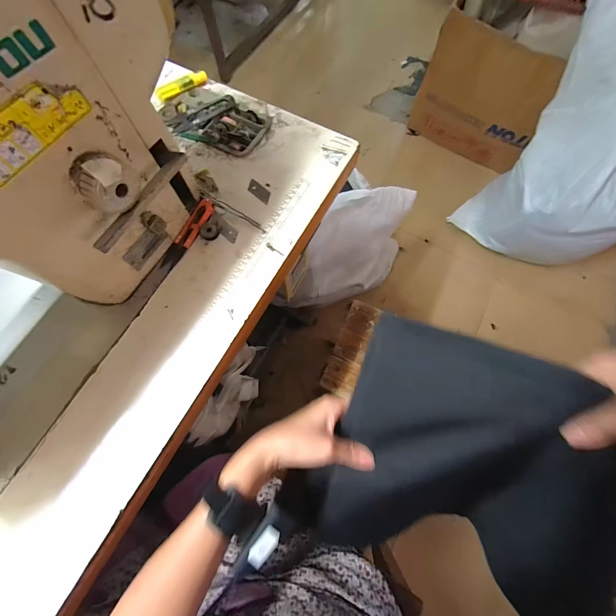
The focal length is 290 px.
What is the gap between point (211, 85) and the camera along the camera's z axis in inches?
16.96

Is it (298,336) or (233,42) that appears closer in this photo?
(298,336)

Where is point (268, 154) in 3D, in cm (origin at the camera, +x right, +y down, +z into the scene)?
(-5.4, -20.9, 39.5)

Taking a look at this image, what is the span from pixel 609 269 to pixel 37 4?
160.6cm

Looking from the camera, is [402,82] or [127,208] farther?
[402,82]

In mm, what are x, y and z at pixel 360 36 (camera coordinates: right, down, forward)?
(290, -1507, 1608)

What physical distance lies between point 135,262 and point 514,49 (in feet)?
4.381

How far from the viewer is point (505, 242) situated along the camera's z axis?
1.067 metres

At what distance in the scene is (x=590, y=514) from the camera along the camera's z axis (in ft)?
0.980

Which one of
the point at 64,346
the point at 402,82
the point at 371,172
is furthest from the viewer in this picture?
the point at 402,82

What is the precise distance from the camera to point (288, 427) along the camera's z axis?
1.000 feet

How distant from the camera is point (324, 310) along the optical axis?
3.611 ft

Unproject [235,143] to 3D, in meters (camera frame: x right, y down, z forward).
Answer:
(-0.099, -0.226, 0.398)

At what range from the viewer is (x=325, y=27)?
5.376 ft

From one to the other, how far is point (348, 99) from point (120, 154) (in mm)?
1555

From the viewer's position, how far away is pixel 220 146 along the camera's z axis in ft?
1.304

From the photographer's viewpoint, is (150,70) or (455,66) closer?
(150,70)

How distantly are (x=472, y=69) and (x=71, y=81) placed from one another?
53.73 inches

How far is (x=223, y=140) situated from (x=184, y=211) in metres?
0.131

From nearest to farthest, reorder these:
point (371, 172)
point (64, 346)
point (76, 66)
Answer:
point (76, 66) < point (64, 346) < point (371, 172)

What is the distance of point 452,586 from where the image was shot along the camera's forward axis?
821mm

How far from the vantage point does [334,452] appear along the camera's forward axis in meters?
0.296

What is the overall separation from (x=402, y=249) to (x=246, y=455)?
109.3 cm
